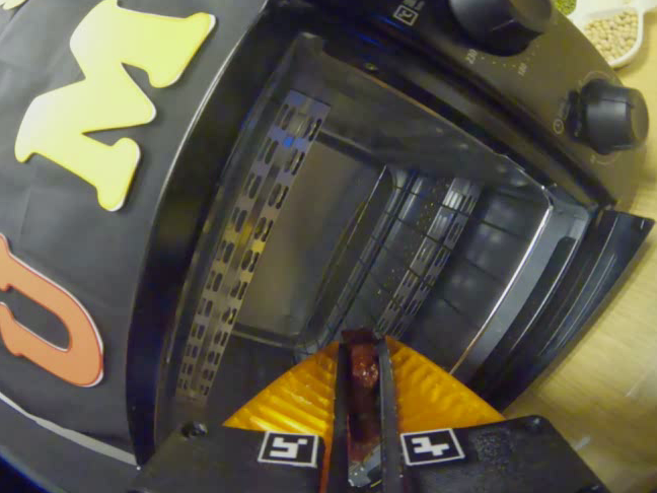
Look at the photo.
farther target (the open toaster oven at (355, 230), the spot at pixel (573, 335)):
The open toaster oven at (355, 230).
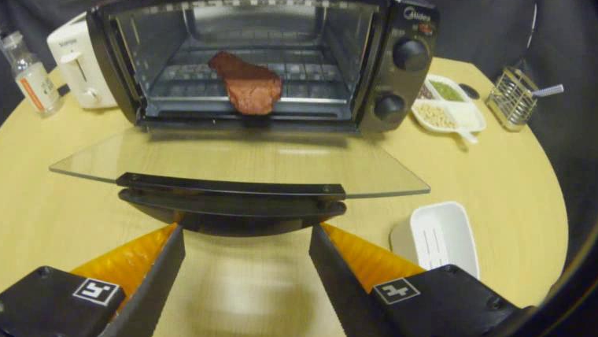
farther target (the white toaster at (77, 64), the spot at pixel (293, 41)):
The spot at pixel (293, 41).
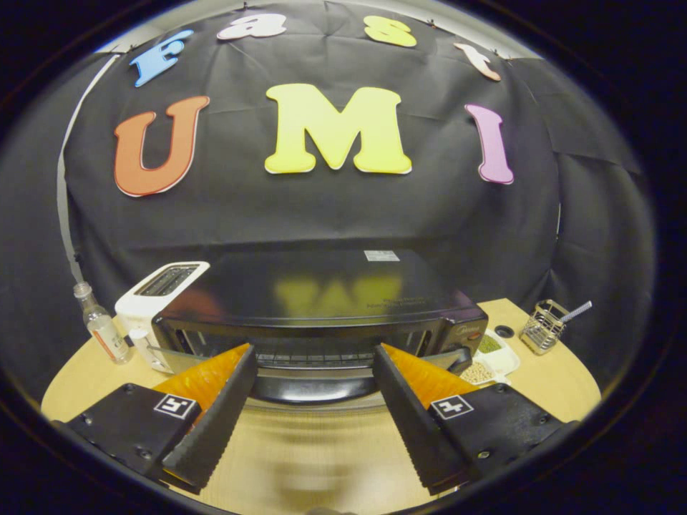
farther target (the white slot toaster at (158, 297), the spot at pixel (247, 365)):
The white slot toaster at (158, 297).
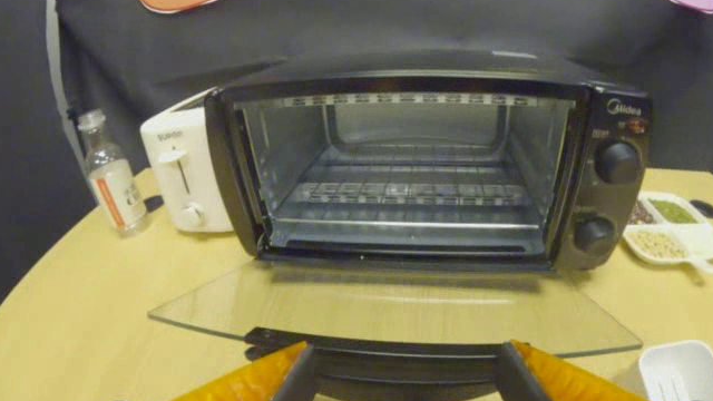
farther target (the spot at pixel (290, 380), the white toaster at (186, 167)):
The white toaster at (186, 167).
